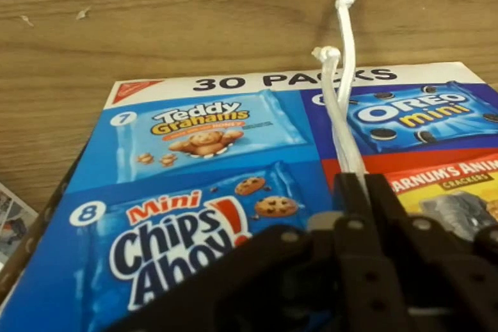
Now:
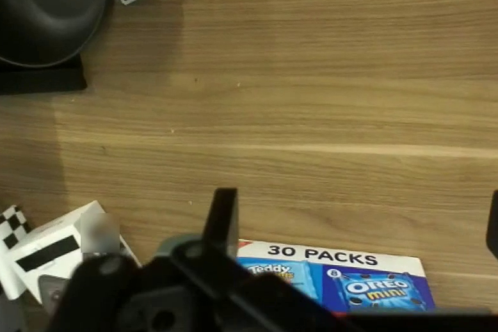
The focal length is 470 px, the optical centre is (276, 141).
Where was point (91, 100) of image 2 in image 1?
out of view
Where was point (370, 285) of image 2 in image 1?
[400, 106]
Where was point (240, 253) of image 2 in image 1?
[141, 98]
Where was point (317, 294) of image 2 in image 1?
[302, 135]
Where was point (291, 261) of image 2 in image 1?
[240, 94]
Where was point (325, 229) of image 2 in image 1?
[293, 33]
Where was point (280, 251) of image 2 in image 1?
[216, 84]
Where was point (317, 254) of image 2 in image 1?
[285, 80]
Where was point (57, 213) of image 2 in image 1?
out of view
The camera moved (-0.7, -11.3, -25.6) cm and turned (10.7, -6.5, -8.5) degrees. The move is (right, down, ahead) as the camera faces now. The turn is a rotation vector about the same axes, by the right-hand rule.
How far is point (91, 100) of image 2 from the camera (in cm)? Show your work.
Same point in image 1: out of view, so can't triangulate
Estimated depth ≈ 53.6 cm
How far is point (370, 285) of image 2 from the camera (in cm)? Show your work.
Same point in image 1: (400, 106)
Lens distortion: small
Without the rotation = (400, 106) rotated by (-10.7, 6.5, 8.5) degrees = (458, 218)
Disparity in x = 458 - 370 = 88 px
Pixels from centre = 458 - 276 = 182 px
Depth = (focal length * move right - pixels from centre * move ahead) / disparity = (470 * (-0.7) - 182 * (-25.6)) / 88 = (-329 - (-4659.2)) / 88 = 4330.2 / 88 = 49.2 cm
